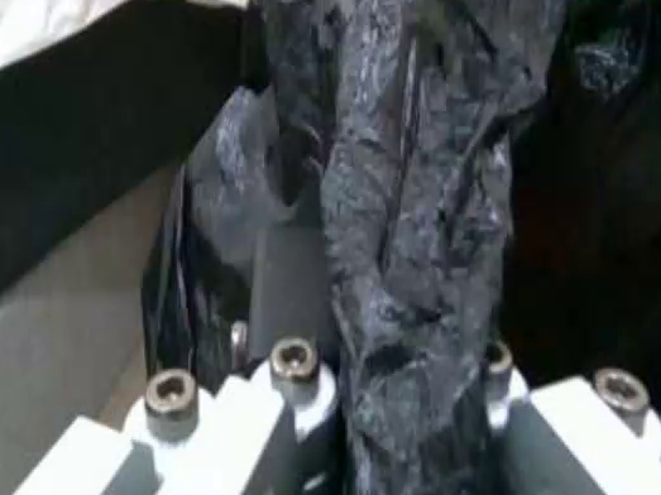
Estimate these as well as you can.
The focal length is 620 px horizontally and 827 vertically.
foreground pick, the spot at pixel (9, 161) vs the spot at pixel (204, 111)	spot at pixel (9, 161)
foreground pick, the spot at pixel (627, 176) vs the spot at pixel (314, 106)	spot at pixel (314, 106)
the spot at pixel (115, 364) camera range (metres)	0.566
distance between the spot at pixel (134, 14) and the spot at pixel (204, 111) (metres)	0.154
